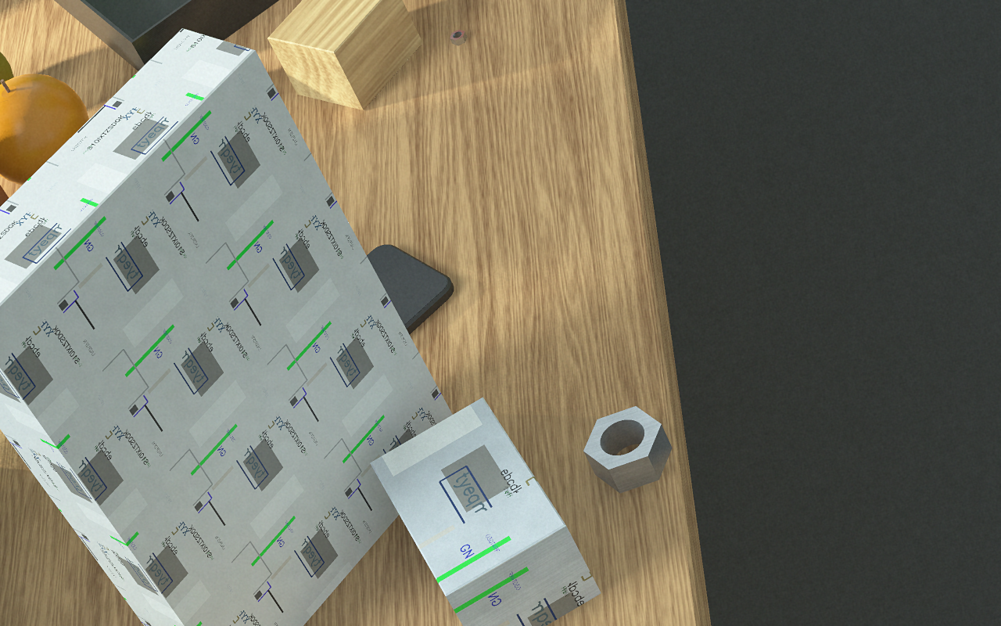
(1) Tell me the distance between the nut @ column 458, row 37 and the block @ column 345, row 48. (in m)
Solution: 0.08 m
(2) Identify the one closer to the camera: the box @ column 485, row 523 or the block @ column 345, row 48.
Solution: the box
(3) For this image, is the nut @ column 458, row 37 less than 3.4 m away from the camera? True or false?
Solution: true
(4) Along the viewing direction, how far away is pixel column 159, row 537? (in m)
Solution: 1.24 m
